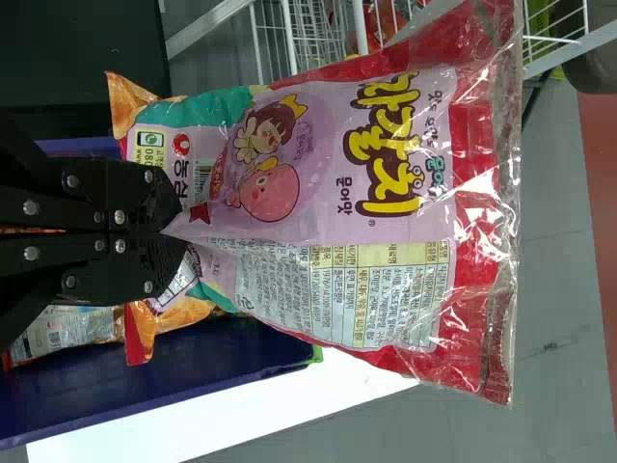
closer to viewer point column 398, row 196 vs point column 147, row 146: point column 398, row 196
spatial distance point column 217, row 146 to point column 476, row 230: 12.8 centimetres
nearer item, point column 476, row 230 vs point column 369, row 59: point column 476, row 230
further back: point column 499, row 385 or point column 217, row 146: point column 217, row 146
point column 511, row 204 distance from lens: 14.7 centimetres
